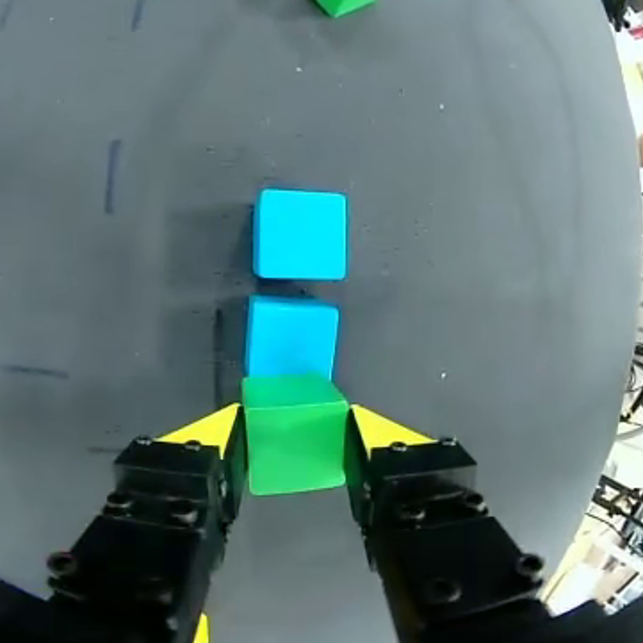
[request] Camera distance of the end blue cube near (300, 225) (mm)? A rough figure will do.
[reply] Around 127 mm.
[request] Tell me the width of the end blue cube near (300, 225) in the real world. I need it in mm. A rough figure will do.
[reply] Around 31 mm.
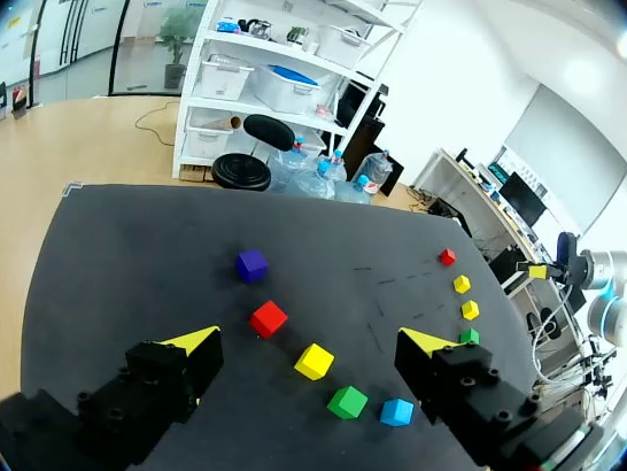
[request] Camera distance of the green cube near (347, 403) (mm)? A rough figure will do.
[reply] Around 223 mm.
